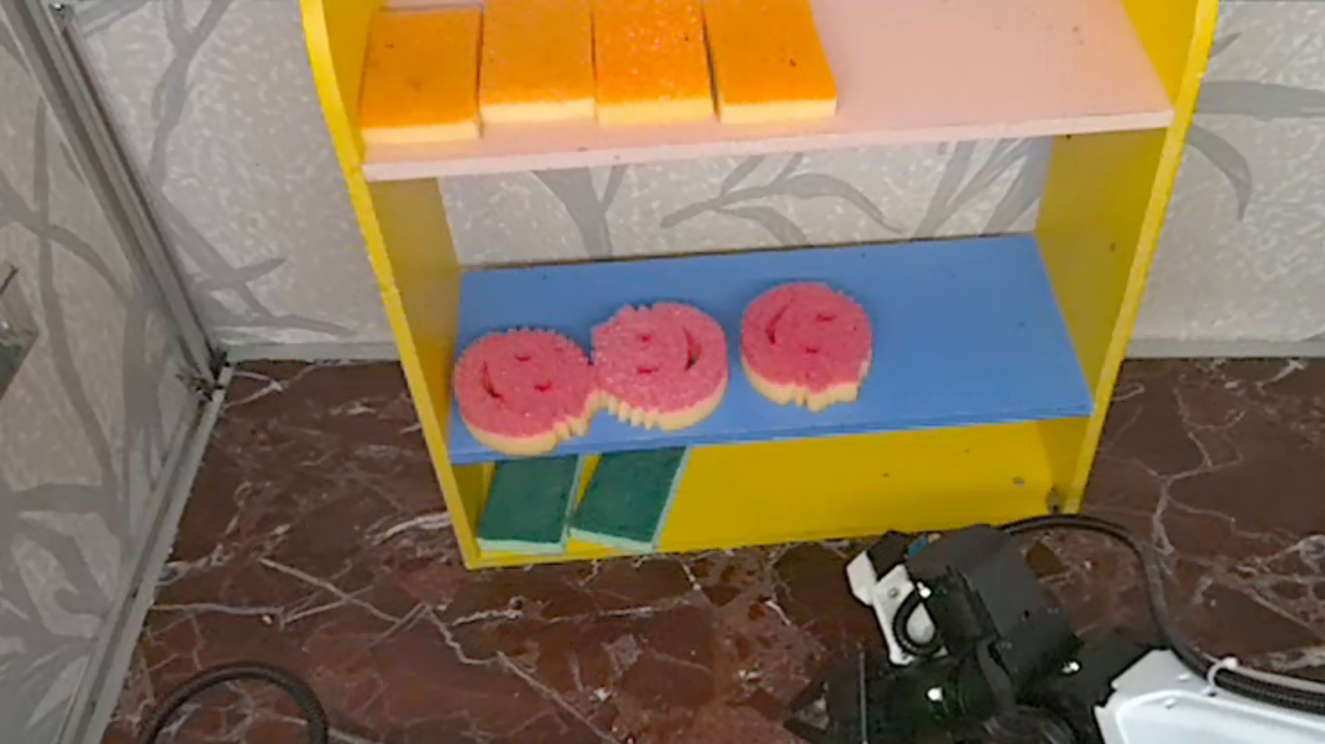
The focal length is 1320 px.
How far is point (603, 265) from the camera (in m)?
1.209
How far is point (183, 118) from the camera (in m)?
1.080
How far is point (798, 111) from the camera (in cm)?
79.5
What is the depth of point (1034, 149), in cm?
112.1
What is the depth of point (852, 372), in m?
0.992
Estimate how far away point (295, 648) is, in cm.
103.6
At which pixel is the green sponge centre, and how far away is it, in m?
(619, 498), 1.097 m
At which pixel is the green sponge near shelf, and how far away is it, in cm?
(524, 505), 109.2 cm
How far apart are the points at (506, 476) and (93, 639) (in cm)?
36.7
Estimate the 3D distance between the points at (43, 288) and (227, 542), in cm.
24.3
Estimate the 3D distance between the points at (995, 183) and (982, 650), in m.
0.556
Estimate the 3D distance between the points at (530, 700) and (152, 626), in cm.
31.5
